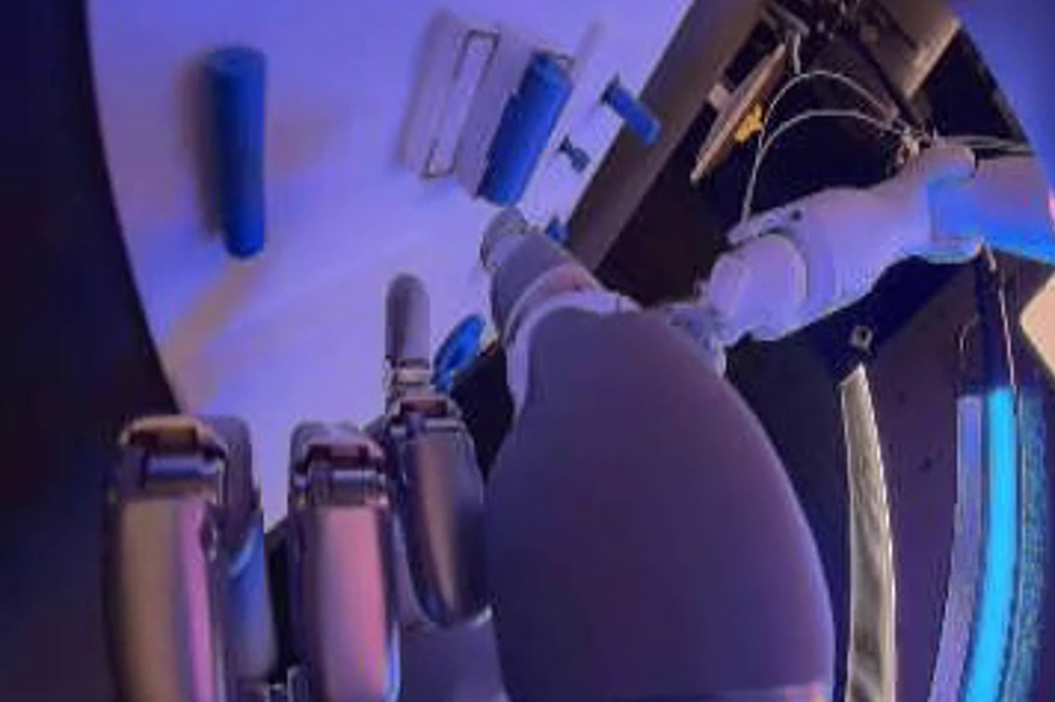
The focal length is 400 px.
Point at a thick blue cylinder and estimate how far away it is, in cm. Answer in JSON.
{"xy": [235, 75], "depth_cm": 7.1}
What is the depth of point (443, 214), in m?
0.217
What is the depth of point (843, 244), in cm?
32.2
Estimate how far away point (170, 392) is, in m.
0.132
